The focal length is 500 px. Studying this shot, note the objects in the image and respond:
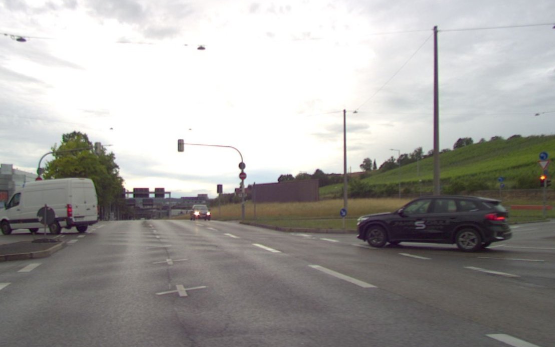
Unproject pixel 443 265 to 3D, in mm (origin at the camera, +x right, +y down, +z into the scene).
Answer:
(3747, 2048, 11880)

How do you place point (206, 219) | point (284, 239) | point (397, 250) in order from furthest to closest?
point (206, 219) > point (284, 239) > point (397, 250)

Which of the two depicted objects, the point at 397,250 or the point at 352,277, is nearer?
the point at 352,277

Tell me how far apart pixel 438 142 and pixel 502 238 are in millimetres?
18325

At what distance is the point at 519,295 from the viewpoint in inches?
320

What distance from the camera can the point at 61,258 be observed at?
12460 millimetres

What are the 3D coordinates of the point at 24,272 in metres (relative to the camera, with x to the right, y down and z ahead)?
(-5.41, 2.05, 10.08)

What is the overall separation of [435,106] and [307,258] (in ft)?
72.9

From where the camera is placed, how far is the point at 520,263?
12.1 metres

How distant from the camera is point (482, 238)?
14.8m

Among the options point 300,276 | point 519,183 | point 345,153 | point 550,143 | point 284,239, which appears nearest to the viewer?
point 300,276

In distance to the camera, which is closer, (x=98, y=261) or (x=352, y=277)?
(x=352, y=277)

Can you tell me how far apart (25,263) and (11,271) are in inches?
52.8

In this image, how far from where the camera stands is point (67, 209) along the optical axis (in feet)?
73.4

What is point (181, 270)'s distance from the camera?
10.2 m

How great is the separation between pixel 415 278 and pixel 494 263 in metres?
3.37

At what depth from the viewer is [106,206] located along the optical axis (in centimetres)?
2358

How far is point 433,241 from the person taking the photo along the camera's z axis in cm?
1547

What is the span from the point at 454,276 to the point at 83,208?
56.7 feet

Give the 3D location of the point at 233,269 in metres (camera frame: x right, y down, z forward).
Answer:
(-0.93, 1.96, 10.37)

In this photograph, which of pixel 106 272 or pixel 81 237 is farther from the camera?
pixel 81 237

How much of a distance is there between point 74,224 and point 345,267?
51.3ft

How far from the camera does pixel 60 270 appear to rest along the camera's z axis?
10.5 metres
